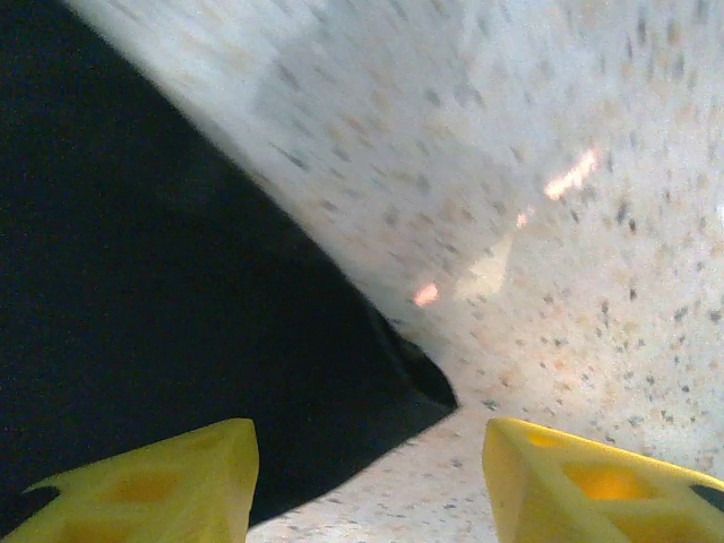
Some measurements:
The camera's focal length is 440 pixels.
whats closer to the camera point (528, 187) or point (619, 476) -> point (619, 476)
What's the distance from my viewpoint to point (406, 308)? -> 4.4 inches
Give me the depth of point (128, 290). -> 4.4 inches
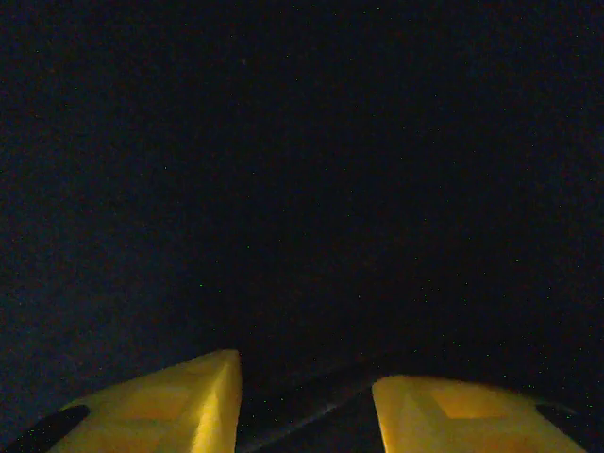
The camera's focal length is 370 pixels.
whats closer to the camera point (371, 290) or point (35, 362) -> point (371, 290)
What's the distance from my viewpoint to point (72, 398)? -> 4.6 inches
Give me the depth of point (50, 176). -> 3.1 inches
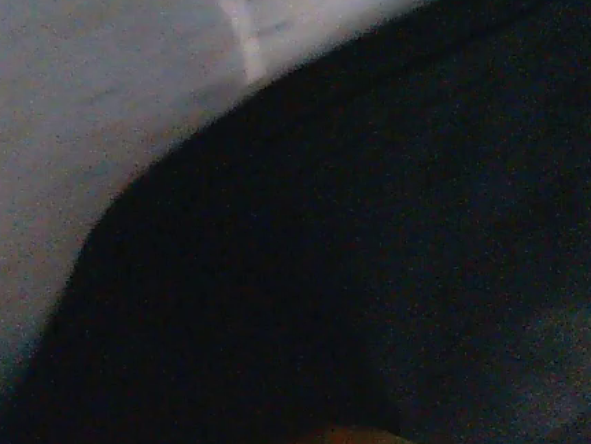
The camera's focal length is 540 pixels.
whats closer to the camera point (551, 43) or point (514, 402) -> point (551, 43)
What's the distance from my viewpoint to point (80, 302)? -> 2.7 inches
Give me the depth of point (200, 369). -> 3.1 inches
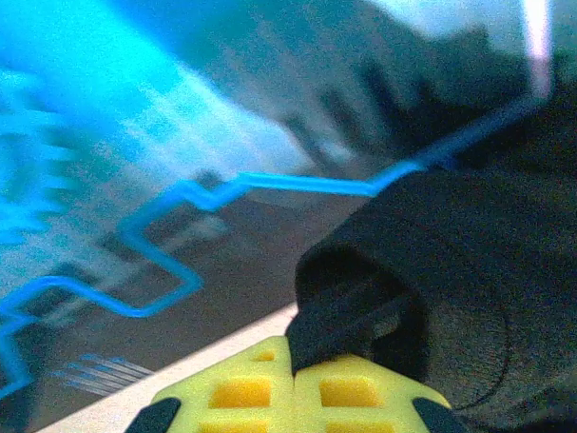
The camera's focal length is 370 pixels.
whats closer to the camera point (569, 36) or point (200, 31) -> point (200, 31)
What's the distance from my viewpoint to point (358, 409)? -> 2.4 inches
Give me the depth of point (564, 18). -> 13.4 inches
